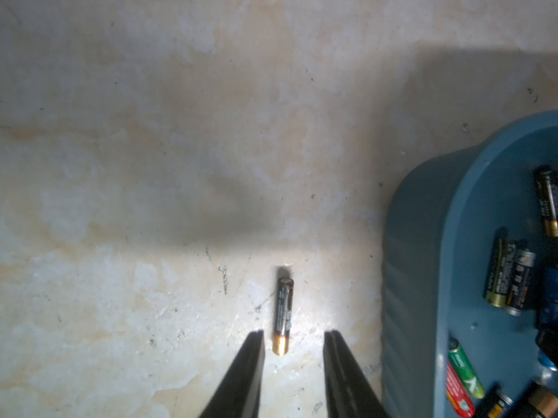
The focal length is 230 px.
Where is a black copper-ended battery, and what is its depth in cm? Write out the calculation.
Location: (286, 283)
Edge pixels: (280, 355), (286, 277)
Span in pixels = √((286 - 280)² + (355 - 277)²) = 78 px
Actual span ≈ 4.5 cm
Distance from the camera = focal length × actual span / span in pixels = 230 × 4.5 / 78 = 13.3 cm
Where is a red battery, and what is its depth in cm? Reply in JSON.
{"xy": [458, 396], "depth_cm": 15.0}
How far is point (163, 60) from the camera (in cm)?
12.6
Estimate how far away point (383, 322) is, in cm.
16.0
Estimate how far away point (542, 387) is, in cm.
17.6
